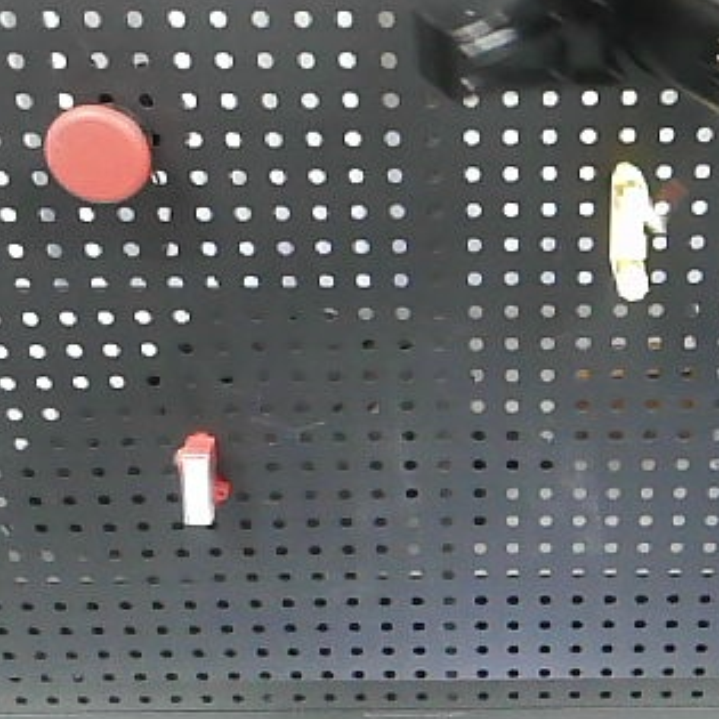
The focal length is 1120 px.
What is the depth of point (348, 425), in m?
0.51
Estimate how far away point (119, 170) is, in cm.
43.2
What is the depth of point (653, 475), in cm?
52.2
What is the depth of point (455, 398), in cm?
50.7
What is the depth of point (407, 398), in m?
0.51
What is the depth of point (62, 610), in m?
0.56
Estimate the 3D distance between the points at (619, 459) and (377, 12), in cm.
22.5
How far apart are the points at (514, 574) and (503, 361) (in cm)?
11.6
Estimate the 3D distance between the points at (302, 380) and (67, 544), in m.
0.15
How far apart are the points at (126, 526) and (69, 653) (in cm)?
8.9
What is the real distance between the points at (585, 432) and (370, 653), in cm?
16.8
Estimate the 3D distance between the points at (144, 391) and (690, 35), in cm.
31.6
